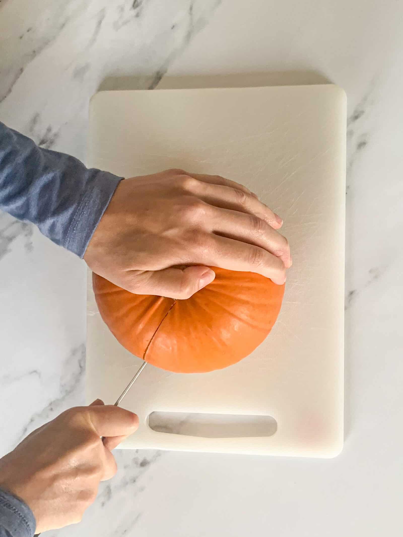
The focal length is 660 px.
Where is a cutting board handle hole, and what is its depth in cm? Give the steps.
Location: (211, 425)
Edge pixels: (148, 421), (276, 428)
Apparent size = sqrt((276 - 148)^2 + (428 - 421)^2) = 128 px
Actual size: about 13.8 cm
Distance from the camera = focal length * actual size / apparent size = 660 * 13.8 / 128 = 71.2 cm
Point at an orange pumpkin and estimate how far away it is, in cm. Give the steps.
Location: (194, 320)
Edge pixels: (108, 327), (278, 314)
Apparent size = sqrt((278 - 108)^2 + (327 - 314)^2) = 170 px
Actual size: about 15.1 cm
Distance from the camera = focal length * actual size / apparent size = 660 * 15.1 / 170 = 58.6 cm
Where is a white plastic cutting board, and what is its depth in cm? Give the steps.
Location: (315, 232)
Edge pixels: (231, 90), (250, 453)
Apparent size = sqrt((250 - 231)^2 + (453 - 90)^2) = 363 px
Actual size: about 37.7 cm
Distance from the camera = focal length * actual size / apparent size = 660 * 37.7 / 363 = 68.5 cm
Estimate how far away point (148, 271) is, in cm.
57.1
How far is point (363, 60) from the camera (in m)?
0.677
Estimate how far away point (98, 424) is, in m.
0.564
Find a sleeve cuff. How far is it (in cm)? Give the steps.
Location: (91, 210)
Edge pixels: (71, 251), (109, 173)
Apparent size = sqrt((109 - 71)^2 + (251 - 173)^2) = 87 px
Actual size: about 7.7 cm
Distance from the camera = focal length * actual size / apparent size = 660 * 7.7 / 87 = 58.4 cm
